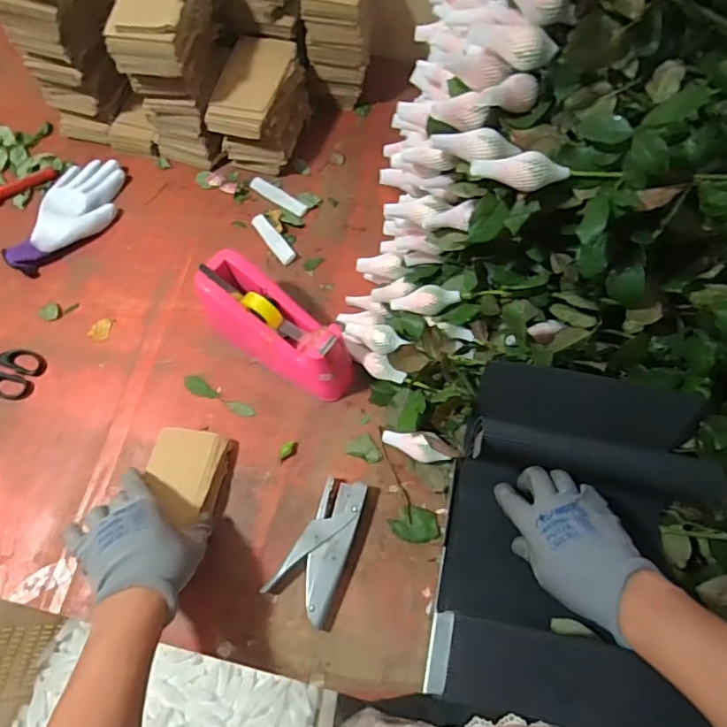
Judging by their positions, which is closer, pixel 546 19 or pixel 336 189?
pixel 546 19

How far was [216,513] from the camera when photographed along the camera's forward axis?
62.1cm

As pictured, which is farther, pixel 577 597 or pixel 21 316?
pixel 21 316

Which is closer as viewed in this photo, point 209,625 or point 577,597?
point 577,597

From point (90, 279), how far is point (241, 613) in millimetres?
479

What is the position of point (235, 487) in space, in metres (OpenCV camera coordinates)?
(-0.149, 0.145, 0.641)

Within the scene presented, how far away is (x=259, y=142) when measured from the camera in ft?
2.464

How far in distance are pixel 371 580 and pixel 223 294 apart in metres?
0.367

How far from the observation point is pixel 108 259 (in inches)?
29.79

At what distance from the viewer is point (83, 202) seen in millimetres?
777

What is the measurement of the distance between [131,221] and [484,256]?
0.504 meters

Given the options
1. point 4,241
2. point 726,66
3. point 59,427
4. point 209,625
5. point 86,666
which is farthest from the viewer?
point 4,241

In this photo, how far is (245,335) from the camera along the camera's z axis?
2.156 ft

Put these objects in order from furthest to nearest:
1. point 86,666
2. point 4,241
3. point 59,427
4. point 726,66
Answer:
point 4,241
point 59,427
point 726,66
point 86,666

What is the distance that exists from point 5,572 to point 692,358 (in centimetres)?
75.9

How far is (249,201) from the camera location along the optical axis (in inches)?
31.80

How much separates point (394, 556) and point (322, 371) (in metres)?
0.223

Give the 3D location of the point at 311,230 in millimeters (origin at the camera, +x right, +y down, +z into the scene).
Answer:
(-75, -192, 794)

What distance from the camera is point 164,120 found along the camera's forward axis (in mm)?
775

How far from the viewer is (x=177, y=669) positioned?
1.139 meters

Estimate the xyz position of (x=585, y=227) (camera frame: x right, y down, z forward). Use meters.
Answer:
(0.194, -0.119, 0.481)

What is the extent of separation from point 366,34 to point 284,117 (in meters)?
0.200

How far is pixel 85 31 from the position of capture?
2.378 ft
